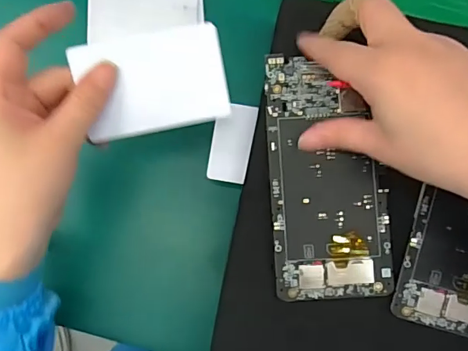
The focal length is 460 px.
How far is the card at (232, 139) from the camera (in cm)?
31.4
